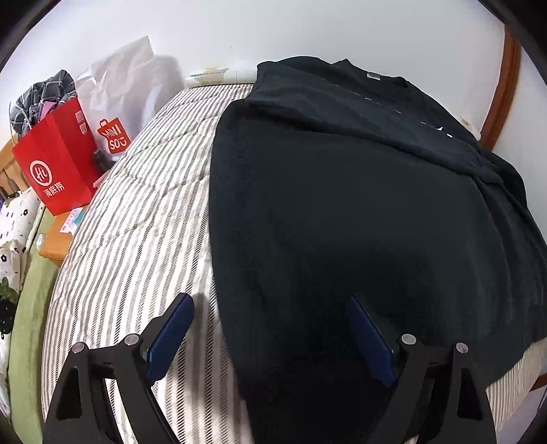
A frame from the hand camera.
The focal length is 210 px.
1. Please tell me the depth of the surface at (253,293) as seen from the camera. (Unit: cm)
11.4
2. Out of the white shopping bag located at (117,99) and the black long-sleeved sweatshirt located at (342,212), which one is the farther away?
white shopping bag
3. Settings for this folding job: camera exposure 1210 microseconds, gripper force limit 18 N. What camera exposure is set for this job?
The camera exposure is set to 1210 microseconds.
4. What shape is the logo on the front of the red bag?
Round, like a circle
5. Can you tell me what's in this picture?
A black garment is spread out on a striped bed in front of the gripper, with a red bag and a white plastic bag at the far left.
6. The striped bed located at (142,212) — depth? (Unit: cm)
15.2
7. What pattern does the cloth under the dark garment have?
It has thin dark stripes on a white background.
